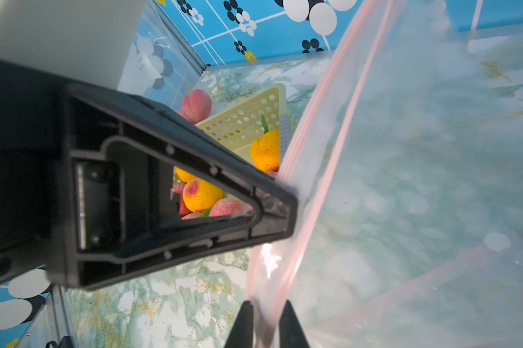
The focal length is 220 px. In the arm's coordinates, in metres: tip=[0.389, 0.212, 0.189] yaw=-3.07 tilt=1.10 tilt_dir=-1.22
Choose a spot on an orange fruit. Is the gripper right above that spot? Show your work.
Orange fruit: at (267, 151)
Going straight down, the gripper lands at: (342, 327)
Gap right in the picture ≈ -0.051 m
Gap up in the picture ≈ 0.199 m
Picture right, in the arm's axes = (cos(yaw), sin(yaw)) = (cos(-3.07), sin(-3.07)) = (-0.997, -0.072)
Picture up, in the arm's axes = (-sin(yaw), cos(yaw)) = (0.072, -0.997)
Move = gap right × picture right + gap up × picture up = -0.051 × (-0.997, -0.072) + 0.199 × (0.072, -0.997) = (0.065, -0.195) m
Goal = tip + move = (0.389, 0.212) + (0.065, -0.195) = (0.454, 0.017) m
Length of the move = √(0.065² + (-0.195)²) = 0.206 m
Lined up (within 0.02 m)? 0.206 ≥ 0.02, so no
